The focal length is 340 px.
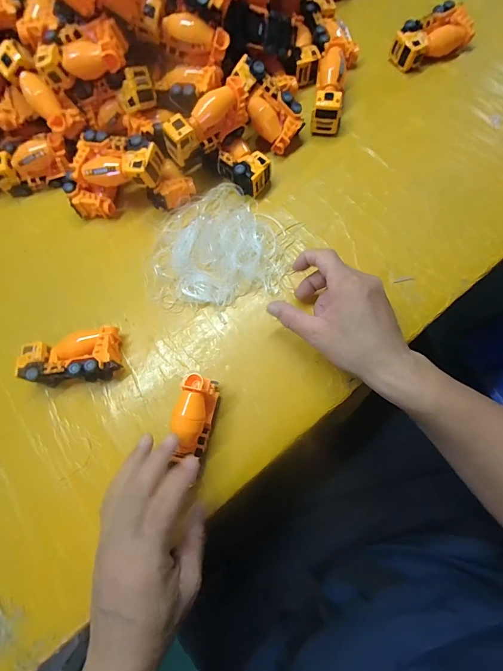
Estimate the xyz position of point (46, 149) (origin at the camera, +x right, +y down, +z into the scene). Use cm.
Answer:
(-25.7, -23.4, 42.9)

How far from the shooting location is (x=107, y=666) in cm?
24.5

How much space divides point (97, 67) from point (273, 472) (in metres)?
0.497

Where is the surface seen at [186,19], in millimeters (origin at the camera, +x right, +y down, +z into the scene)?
(-72, -349, 377)

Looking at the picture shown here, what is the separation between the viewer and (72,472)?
36.5 cm

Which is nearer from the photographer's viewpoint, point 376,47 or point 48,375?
point 48,375

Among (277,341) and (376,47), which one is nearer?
(277,341)

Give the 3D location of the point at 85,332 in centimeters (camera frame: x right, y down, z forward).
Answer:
(-18.4, -0.4, 37.9)

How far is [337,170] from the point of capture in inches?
17.58

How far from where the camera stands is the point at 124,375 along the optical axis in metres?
0.388

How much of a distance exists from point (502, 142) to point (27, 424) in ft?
2.202

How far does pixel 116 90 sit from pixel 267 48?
7.97 inches

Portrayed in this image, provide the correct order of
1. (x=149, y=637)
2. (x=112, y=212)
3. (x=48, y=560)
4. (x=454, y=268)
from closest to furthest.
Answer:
(x=149, y=637) < (x=48, y=560) < (x=454, y=268) < (x=112, y=212)

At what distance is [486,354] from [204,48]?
811 millimetres

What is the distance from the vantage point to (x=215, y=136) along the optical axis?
410mm

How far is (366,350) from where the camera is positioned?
0.302 meters

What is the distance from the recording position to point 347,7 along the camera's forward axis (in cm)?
53.4

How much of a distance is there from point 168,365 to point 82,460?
13.5 cm

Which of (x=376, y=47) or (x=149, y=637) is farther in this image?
(x=376, y=47)

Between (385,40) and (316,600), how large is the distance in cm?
72.5

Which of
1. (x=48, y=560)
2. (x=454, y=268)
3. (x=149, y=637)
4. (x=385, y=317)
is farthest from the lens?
(x=454, y=268)

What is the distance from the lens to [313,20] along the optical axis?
0.478 m

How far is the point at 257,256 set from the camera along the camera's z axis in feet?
1.315
